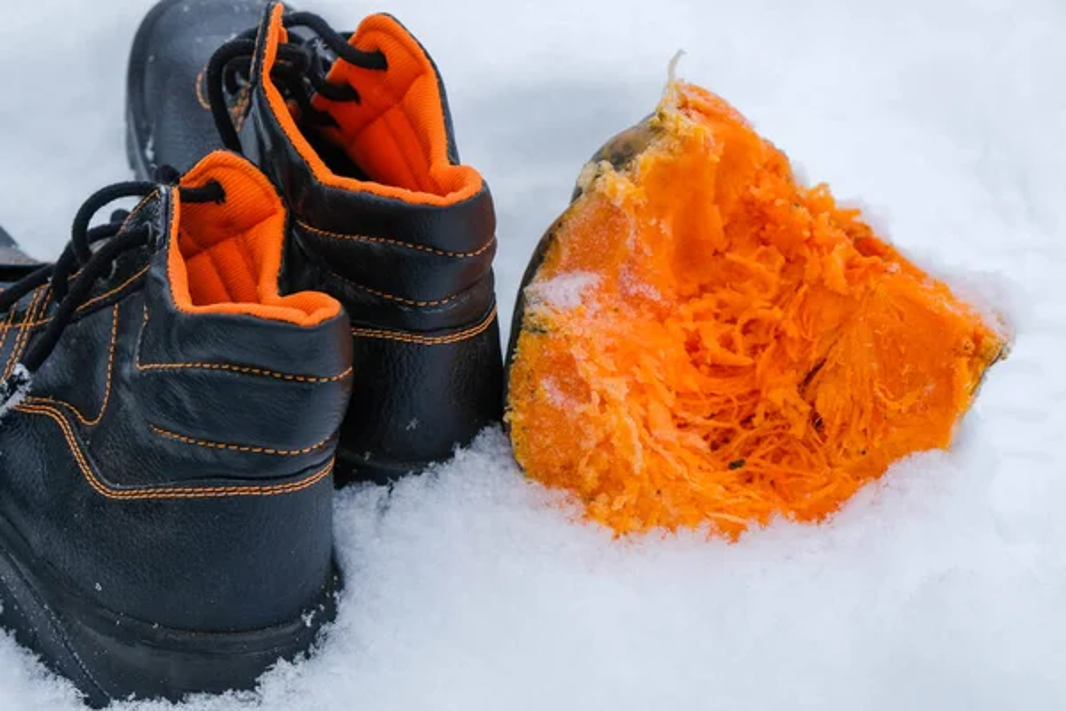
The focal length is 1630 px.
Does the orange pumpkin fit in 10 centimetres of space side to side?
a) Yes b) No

b)

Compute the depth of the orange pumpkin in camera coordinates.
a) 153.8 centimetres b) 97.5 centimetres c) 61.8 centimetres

c)

